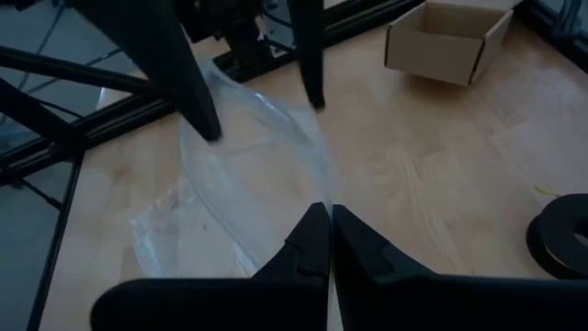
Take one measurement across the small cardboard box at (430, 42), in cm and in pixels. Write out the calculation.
Real span ≈ 12.8 cm
Edge pixels: (386, 42), (501, 42)
Span in the image = 501 − 386 = 115 px
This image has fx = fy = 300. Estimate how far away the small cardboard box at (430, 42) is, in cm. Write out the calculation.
Depth = focal length × real span / span in the image = 300 × 12.8 / 115 = 33.4 cm
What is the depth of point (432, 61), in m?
0.331
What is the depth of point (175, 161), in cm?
45.4
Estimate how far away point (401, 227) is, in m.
0.303
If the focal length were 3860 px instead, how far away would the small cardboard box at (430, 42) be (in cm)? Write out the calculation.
Depth = focal length × real span / span in the image = 3860 × 12.8 / 115 = 429.6 cm
